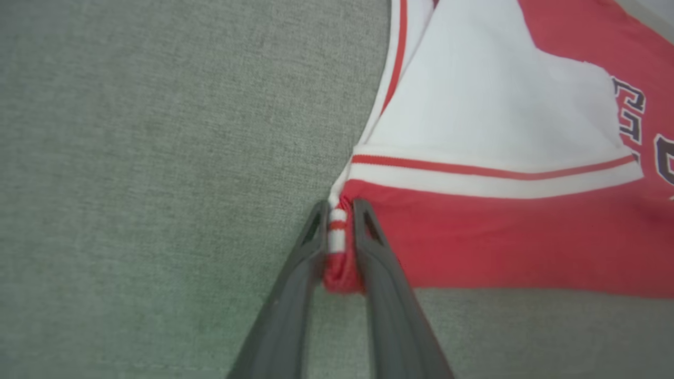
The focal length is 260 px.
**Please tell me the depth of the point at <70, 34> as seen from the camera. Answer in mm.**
Somewhere near 93 millimeters.

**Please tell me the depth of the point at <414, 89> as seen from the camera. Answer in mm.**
Somewhere near 124 millimeters.

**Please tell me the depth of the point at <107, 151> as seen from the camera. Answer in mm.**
Somewhere near 88 millimeters.

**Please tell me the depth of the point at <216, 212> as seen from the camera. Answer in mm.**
Somewhere near 93 millimeters.

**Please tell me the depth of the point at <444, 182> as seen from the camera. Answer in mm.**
Somewhere near 115 millimeters.

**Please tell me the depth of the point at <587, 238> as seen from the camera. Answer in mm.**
Somewhere near 130 millimeters.

